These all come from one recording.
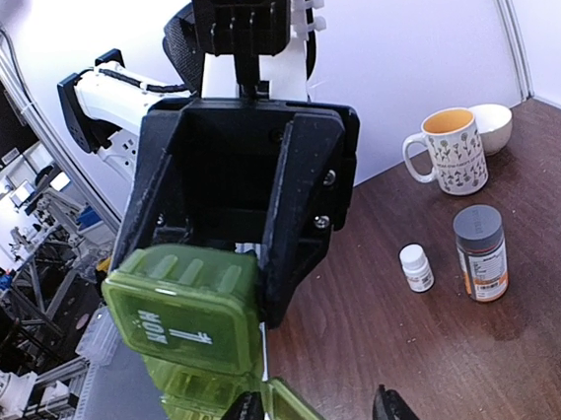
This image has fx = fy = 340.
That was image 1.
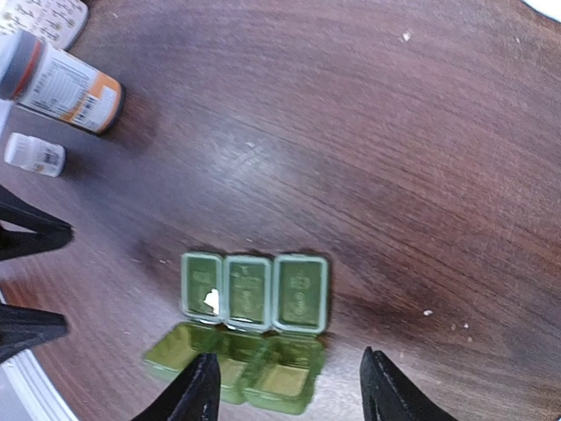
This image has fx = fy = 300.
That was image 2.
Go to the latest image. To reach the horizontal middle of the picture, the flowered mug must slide right.
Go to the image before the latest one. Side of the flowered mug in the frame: right.
